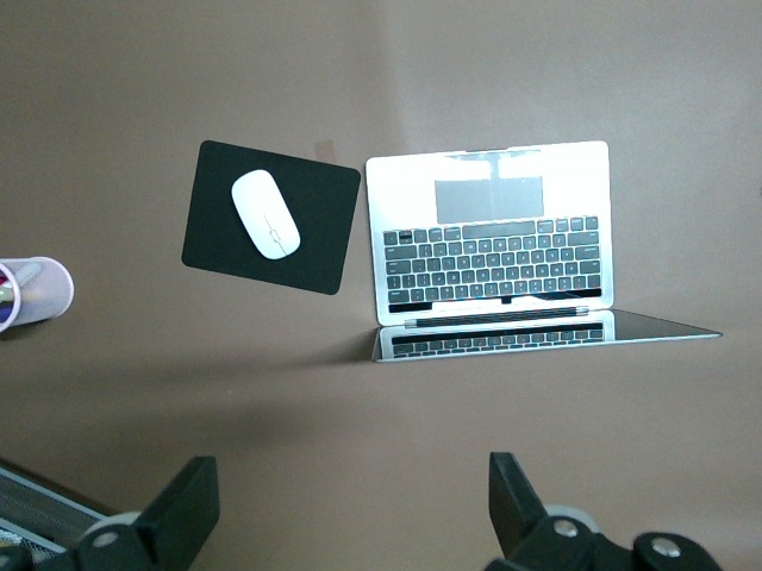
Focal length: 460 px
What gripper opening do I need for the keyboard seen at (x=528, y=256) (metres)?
~0.092 m.
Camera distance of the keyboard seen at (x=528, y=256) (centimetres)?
~58.2 cm.
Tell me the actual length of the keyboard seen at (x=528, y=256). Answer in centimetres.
~26.9 cm.
